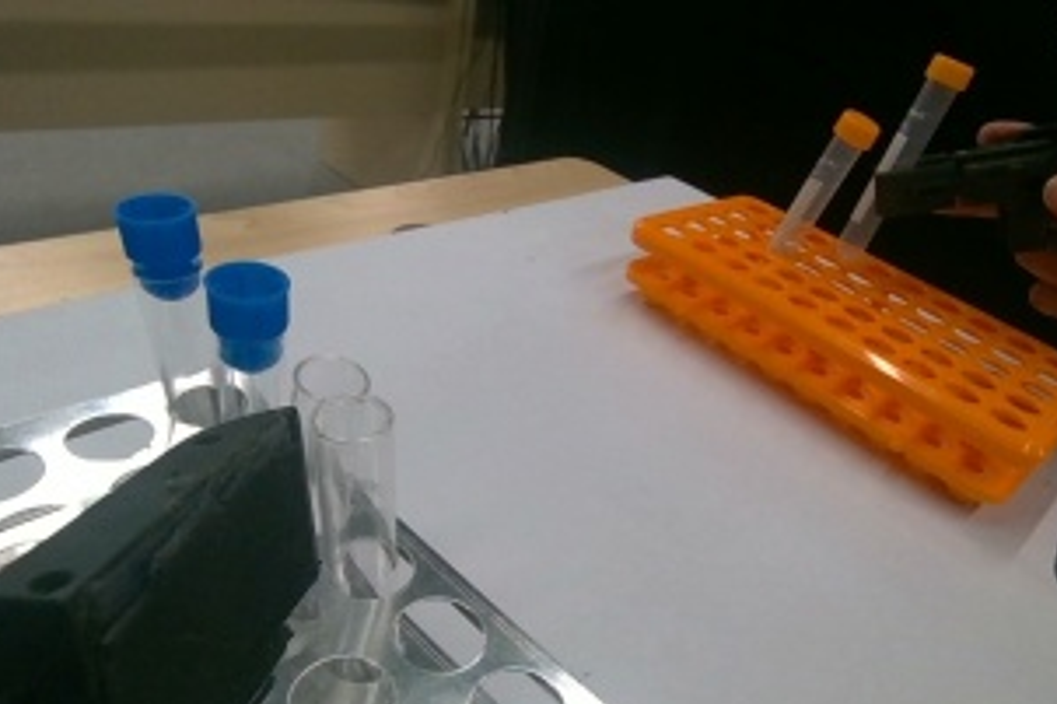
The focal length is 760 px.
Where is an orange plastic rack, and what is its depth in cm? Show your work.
Position in the image: (929, 376)
Opposite edges: (633, 231), (1054, 448)
Apparent span = √((1054 - 633)² + (448 - 231)²) = 474 px
Real span ≈ 23.7 cm
Depth = focal length × real span / apparent span = 760 × 23.7 / 474 = 38.0 cm
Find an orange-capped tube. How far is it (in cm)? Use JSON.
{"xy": [855, 131], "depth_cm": 38.6}
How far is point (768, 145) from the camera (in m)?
1.244
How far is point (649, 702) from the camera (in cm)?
24.0
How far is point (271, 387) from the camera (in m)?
0.168
